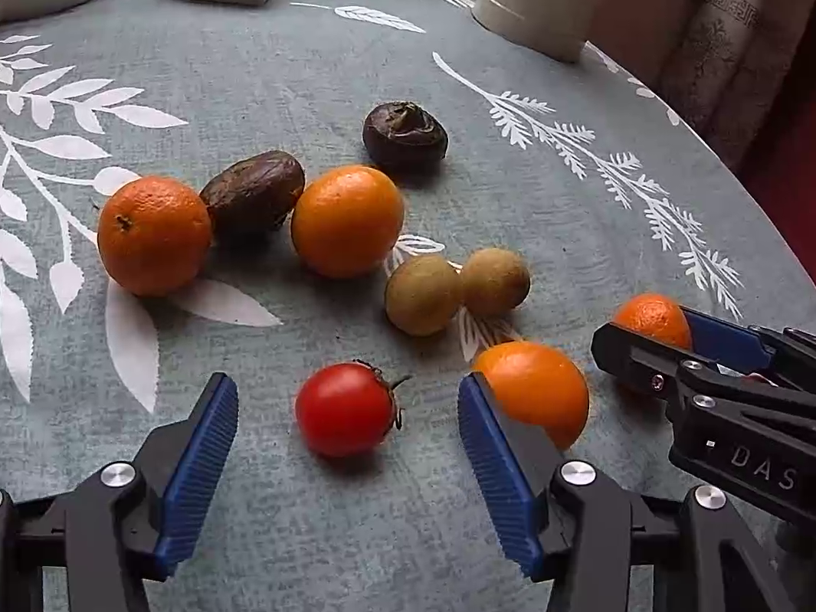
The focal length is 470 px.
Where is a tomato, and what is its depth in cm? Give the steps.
Pixel: (345, 409)
Endpoints: (294, 403), (401, 419)
Size in pixels = sqrt((401 - 294)^2 + (419 - 403)^2) = 108 px
Actual size: about 3.0 cm
Distance = focal length * actual size / size in pixels = 470 * 3.0 / 108 = 13.1 cm
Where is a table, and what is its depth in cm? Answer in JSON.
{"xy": [273, 606], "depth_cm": 9.6}
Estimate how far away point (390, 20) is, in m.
0.35
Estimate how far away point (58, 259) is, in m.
0.15
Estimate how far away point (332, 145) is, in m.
0.23
